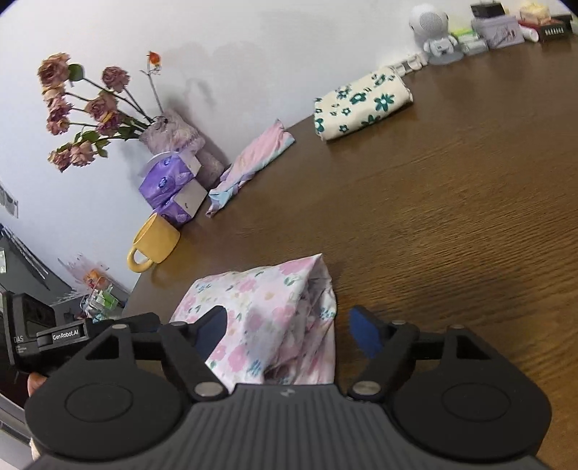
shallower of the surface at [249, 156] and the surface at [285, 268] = surface at [285, 268]
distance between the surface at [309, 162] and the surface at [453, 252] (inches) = 12
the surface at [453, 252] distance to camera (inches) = 7
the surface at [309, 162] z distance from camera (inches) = 17
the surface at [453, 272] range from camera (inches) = 7
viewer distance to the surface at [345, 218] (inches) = 11
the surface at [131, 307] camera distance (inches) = 21
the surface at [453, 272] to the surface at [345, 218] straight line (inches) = 5
